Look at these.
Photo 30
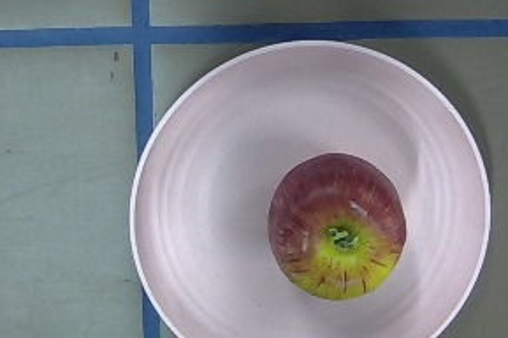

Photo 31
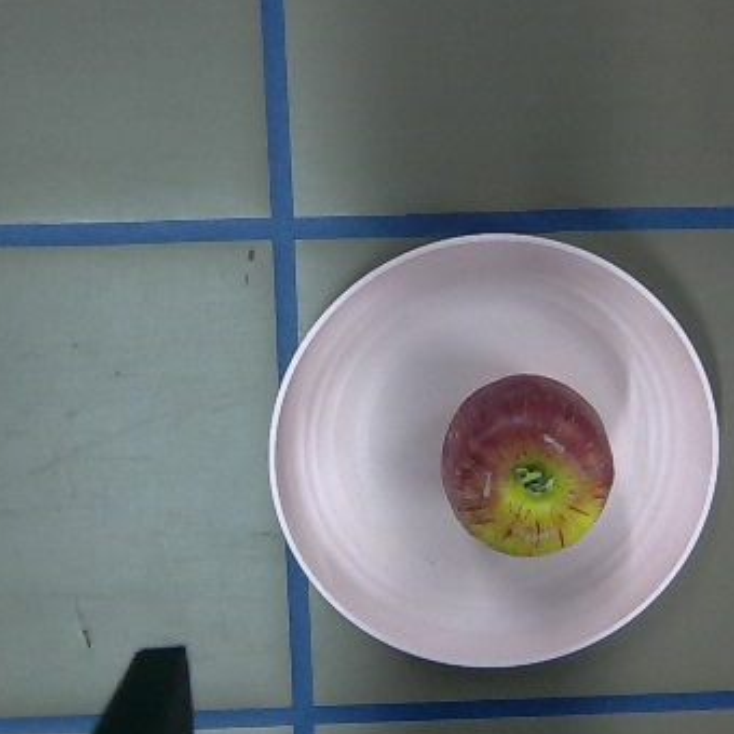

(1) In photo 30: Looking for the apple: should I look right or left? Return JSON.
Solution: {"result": "right"}
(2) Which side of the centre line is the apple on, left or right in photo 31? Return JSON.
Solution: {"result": "right"}
